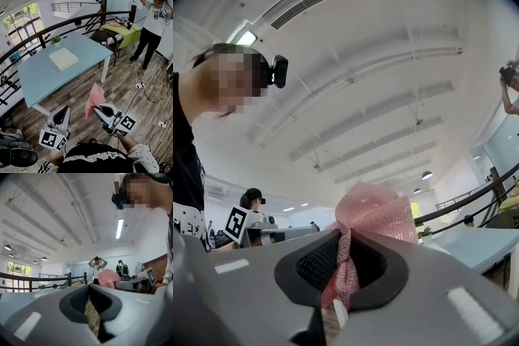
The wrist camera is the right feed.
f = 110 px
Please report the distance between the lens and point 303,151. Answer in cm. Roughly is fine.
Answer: 322 cm
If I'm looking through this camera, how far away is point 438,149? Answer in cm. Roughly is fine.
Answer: 425 cm
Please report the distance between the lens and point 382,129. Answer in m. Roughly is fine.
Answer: 3.30 m
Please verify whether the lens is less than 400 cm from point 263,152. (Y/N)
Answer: Y
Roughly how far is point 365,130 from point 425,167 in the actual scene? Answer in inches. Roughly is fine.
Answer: 187 in
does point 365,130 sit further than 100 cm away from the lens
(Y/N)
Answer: Y
